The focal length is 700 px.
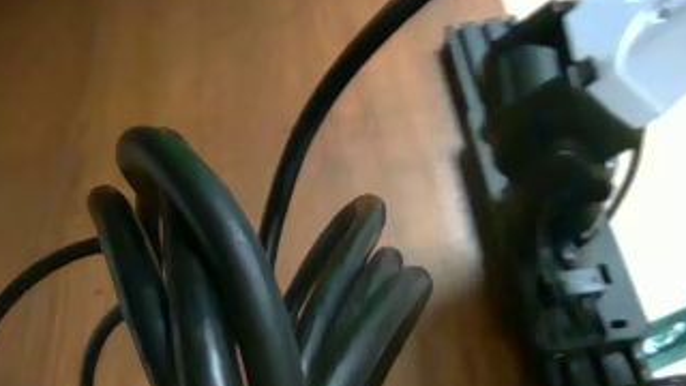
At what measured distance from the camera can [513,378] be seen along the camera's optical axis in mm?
446

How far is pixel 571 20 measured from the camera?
373 mm

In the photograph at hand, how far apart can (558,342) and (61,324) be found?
0.347 metres

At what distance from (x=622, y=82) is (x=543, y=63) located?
1.63 inches

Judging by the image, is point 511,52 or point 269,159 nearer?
point 511,52

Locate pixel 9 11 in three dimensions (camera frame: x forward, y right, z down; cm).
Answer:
(72.0, -34.8, -18.8)

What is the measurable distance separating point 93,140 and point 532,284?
385 millimetres

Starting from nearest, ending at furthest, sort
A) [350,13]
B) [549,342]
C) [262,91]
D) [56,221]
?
[549,342] < [56,221] < [262,91] < [350,13]

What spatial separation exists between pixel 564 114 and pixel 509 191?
4.16 inches

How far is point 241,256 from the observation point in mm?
79

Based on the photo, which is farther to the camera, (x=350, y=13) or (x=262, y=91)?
(x=350, y=13)

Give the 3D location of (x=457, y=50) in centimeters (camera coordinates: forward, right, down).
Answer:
(59.8, 9.4, -11.7)

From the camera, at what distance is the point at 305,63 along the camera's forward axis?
630 millimetres

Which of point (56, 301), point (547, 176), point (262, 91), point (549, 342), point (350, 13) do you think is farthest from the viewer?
point (350, 13)

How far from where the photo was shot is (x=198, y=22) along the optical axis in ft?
2.222

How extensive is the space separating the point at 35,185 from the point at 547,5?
0.425m

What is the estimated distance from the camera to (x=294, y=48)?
2.107 feet

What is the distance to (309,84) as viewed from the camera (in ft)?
2.017

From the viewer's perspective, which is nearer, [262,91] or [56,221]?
[56,221]

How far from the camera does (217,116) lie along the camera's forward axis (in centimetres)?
60.3

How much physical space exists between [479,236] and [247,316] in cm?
44.9

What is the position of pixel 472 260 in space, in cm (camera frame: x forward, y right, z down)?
(50.0, 9.1, 4.9)

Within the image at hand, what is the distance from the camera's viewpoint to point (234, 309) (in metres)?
0.076
